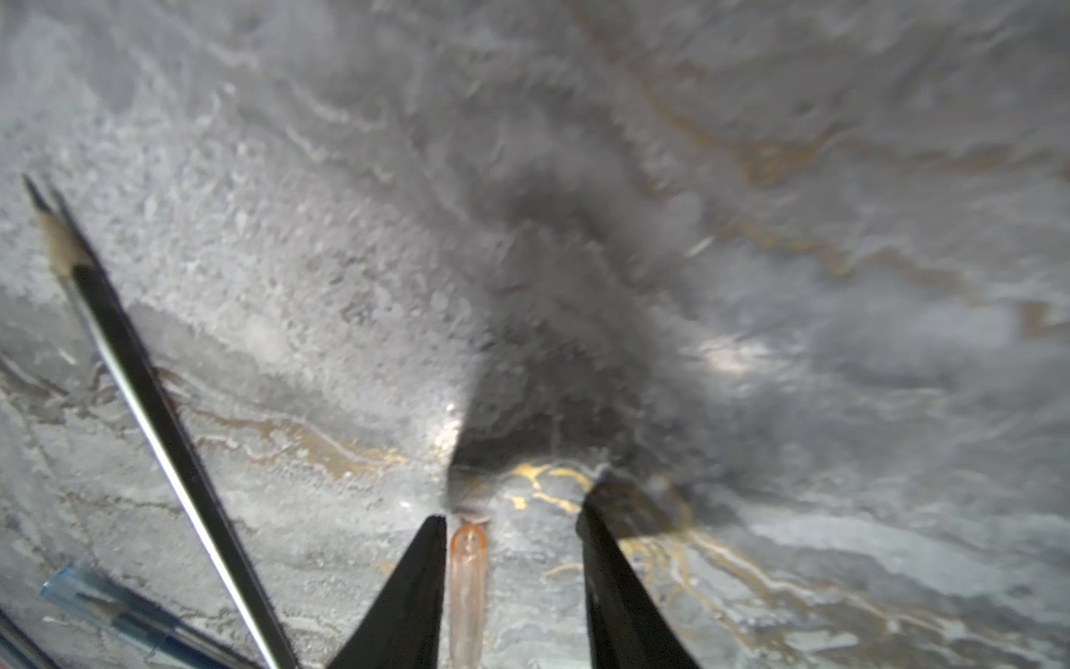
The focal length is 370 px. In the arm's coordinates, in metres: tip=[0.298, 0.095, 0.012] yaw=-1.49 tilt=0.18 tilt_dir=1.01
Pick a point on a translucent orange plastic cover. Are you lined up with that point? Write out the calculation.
Translucent orange plastic cover: at (467, 579)
Going straight down, the gripper lands at: (523, 524)
Gap right in the image ≈ -0.016 m
Gap up in the image ≈ -0.024 m
Image right, in the arm's axes = (cos(yaw), sin(yaw)) = (cos(-1.49), sin(-1.49)) = (0.081, -0.997)
Image up, in the arm's axes = (-sin(yaw), cos(yaw)) = (0.997, 0.081)
Move = gap right × image right + gap up × image up = -0.016 × (0.081, -0.997) + (-0.024) × (0.997, 0.081) = (-0.025, 0.014) m
Target = tip + move = (0.298, 0.095) + (-0.025, 0.014) = (0.273, 0.109) m
Distance to move = √((-0.025)² + 0.014²) = 0.029 m
Lined up (within 0.02 m)? 0.029 ≥ 0.02, so no
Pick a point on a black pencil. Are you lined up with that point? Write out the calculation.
Black pencil: at (161, 422)
Going straight down, the gripper lands at: (523, 524)
Gap right in the image ≈ -0.101 m
Gap up in the image ≈ 0.020 m
Image right, in the arm's axes = (cos(yaw), sin(yaw)) = (cos(-1.49), sin(-1.49)) = (0.081, -0.997)
Image up, in the arm's axes = (-sin(yaw), cos(yaw)) = (0.997, 0.081)
Move = gap right × image right + gap up × image up = -0.101 × (0.081, -0.997) + 0.020 × (0.997, 0.081) = (0.012, 0.102) m
Target = tip + move = (0.298, 0.095) + (0.012, 0.102) = (0.310, 0.197) m
Distance to move = √(0.012² + 0.102²) = 0.103 m
Lined up (within 0.02 m)? 0.103 ≥ 0.02, so no
